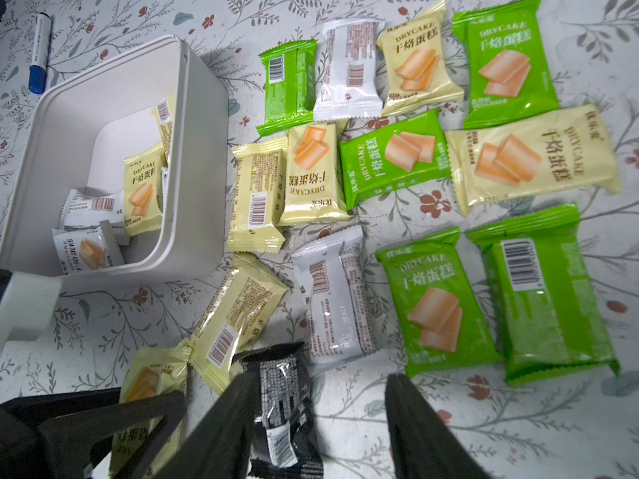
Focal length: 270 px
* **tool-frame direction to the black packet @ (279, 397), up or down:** down
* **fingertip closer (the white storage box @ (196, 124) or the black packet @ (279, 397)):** the black packet
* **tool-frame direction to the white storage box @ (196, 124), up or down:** up
